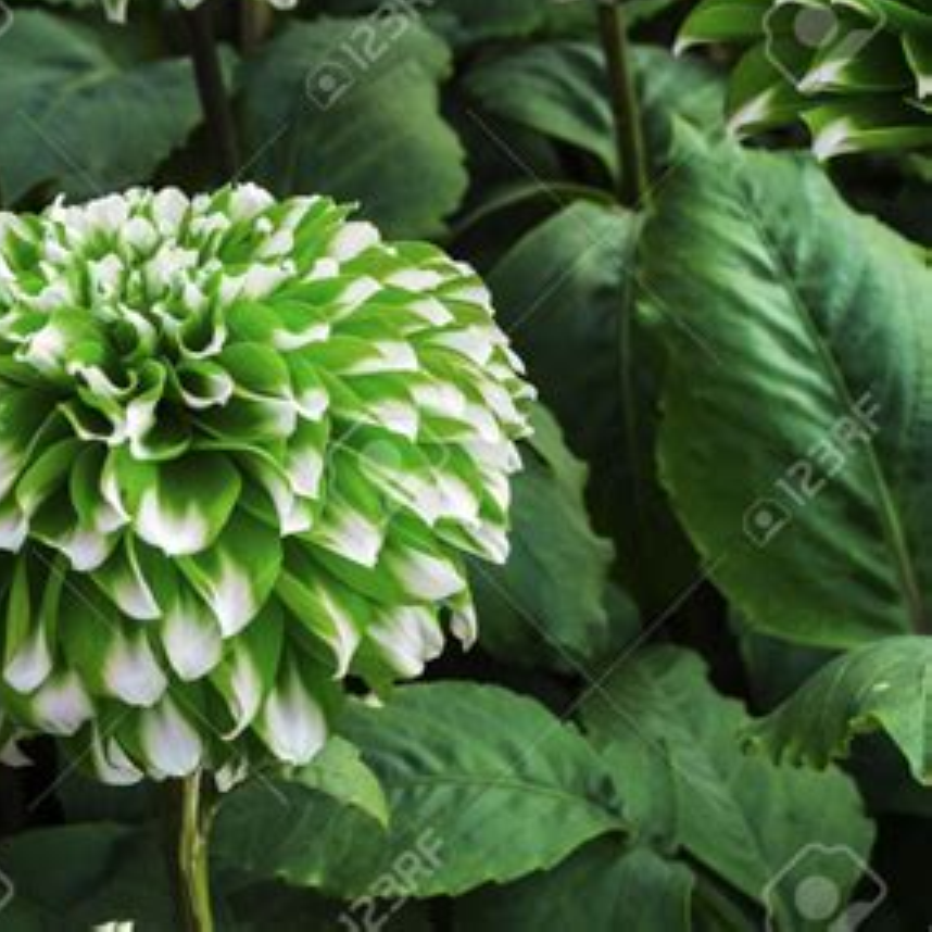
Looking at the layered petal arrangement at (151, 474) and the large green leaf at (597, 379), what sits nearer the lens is the layered petal arrangement.
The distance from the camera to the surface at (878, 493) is 87.7 cm.
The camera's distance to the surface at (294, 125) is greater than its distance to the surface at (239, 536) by 30.6 cm.
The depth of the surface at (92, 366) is 69.3 cm.
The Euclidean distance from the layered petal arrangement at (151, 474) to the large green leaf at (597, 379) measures 28.3 cm.
